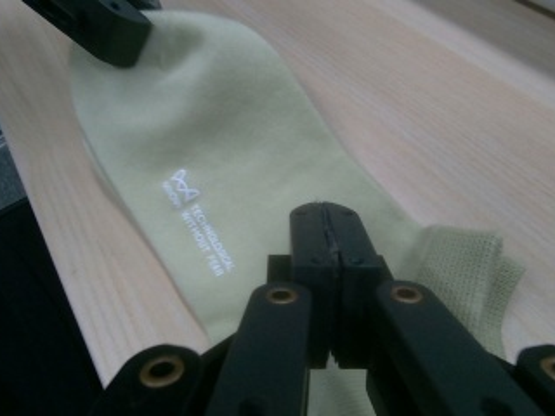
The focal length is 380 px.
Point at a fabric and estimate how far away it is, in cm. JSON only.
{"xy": [215, 151], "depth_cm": 15.4}
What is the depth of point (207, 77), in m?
0.146
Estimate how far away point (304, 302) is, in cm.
6.6
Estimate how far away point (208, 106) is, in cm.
15.1
